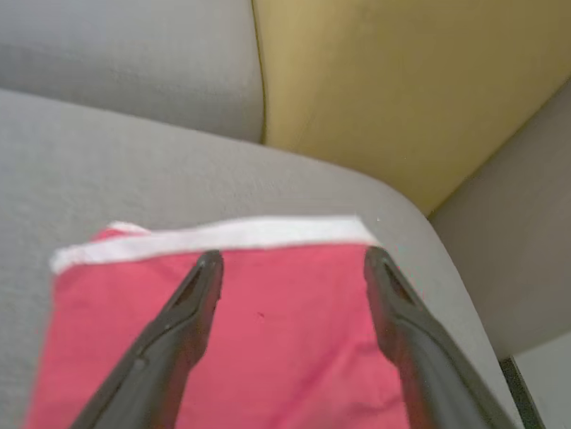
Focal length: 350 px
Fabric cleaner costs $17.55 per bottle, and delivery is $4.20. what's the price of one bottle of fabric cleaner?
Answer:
One bottle of fabric cleaner costs $17.55.
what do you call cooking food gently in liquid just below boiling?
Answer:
simmering
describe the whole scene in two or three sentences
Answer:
A pinkish-red piece of fabric with a white band along its top edge lies on a grey sofa seat. Behind it are a grey cushion and a yellow one, with a grey side at the right. Two dark gripper fingers reach in from the bottom of the frame.
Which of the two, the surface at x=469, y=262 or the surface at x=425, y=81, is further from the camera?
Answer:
The surface at x=469, y=262.
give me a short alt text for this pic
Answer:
Dark gripper fingers over a pinkish-red cloth with a white edge on a grey sofa.
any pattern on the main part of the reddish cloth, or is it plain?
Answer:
mostly plain, solid colour
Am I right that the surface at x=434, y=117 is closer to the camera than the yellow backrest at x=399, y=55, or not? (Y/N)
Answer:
N.
